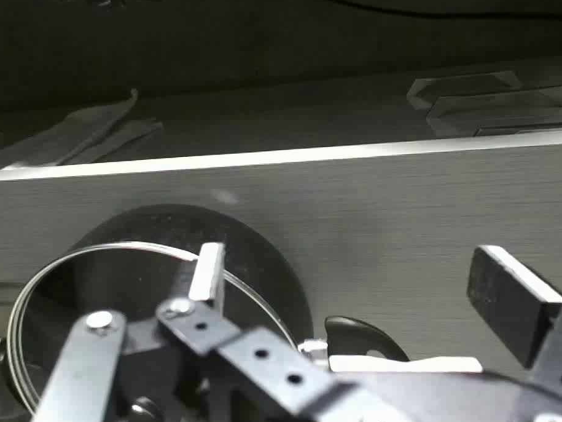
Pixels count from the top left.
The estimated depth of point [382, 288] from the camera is 16.4 inches.
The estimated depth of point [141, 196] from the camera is 16.2 inches.
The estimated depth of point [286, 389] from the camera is 3.2 inches.
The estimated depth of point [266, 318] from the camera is 12.9 inches.
